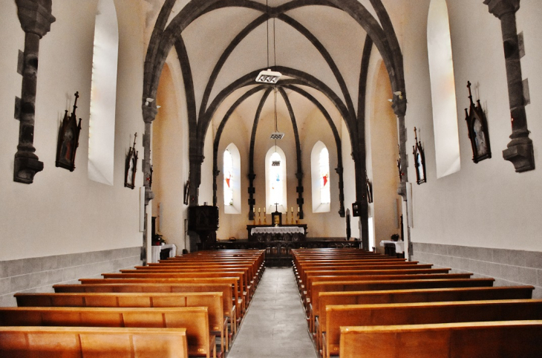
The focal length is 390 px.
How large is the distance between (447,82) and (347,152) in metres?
12.2

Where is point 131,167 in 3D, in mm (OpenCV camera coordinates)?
(-3528, -290, 9938)

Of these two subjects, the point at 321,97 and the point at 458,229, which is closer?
the point at 458,229

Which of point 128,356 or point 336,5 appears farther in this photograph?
point 336,5

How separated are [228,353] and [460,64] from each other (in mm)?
6141

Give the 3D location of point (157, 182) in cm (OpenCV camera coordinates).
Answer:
(-455, 13, 1573)

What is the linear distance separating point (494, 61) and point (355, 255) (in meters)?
5.92

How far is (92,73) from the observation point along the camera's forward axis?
337 inches

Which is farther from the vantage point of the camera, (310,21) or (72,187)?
(310,21)

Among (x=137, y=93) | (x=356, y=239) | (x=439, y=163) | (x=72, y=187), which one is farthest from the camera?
(x=356, y=239)

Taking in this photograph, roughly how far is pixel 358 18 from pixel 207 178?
11614 mm

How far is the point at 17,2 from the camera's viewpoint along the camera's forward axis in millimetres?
5367

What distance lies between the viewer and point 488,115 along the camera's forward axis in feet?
19.9

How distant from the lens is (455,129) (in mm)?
8461

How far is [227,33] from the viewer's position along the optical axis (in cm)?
1540

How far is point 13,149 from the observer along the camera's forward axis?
5.29 m

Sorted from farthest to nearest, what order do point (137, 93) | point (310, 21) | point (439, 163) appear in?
point (310, 21)
point (137, 93)
point (439, 163)

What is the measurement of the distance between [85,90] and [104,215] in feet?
8.54

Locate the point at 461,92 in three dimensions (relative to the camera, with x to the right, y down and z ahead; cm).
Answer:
(340, -155, 705)

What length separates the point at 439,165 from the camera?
840cm

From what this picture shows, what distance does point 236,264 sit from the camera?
834cm

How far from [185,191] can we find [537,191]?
516 inches

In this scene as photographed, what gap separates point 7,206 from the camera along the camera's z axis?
514 cm
